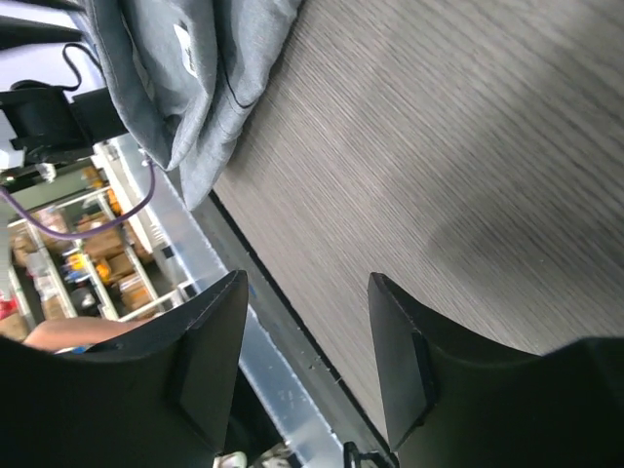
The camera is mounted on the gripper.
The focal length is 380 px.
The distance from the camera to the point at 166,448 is 7.5 cm.
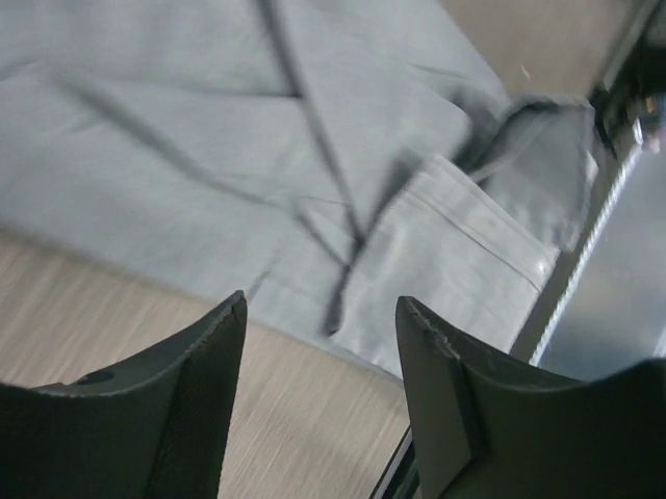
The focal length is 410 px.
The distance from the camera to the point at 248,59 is 22.3 cm.
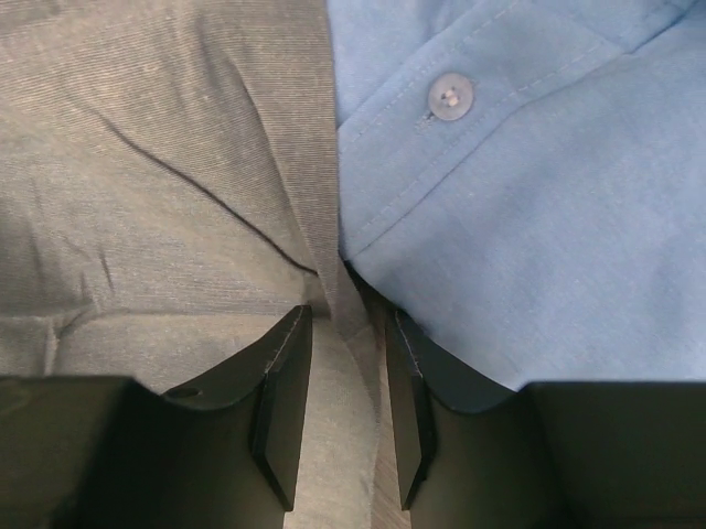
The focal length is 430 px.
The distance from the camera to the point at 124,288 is 15.0 cm.
